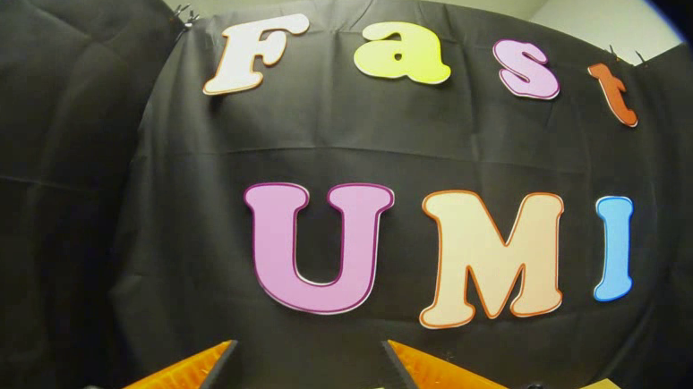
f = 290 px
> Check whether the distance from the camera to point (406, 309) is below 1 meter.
Yes
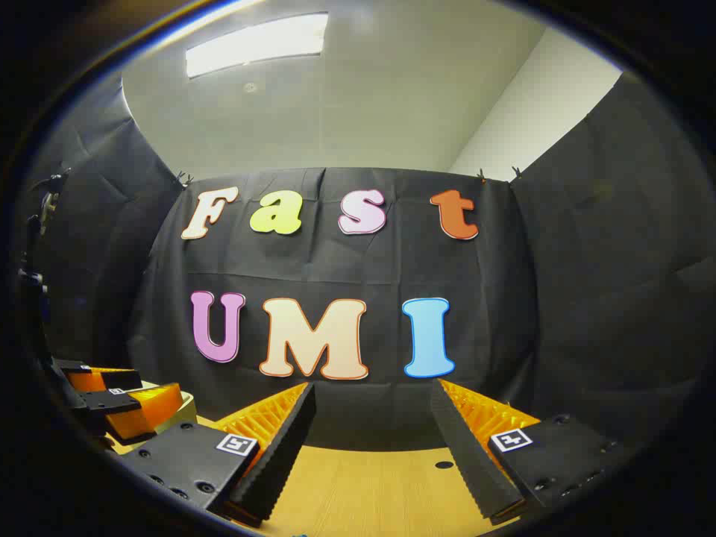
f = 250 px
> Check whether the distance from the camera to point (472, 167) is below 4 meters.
Yes
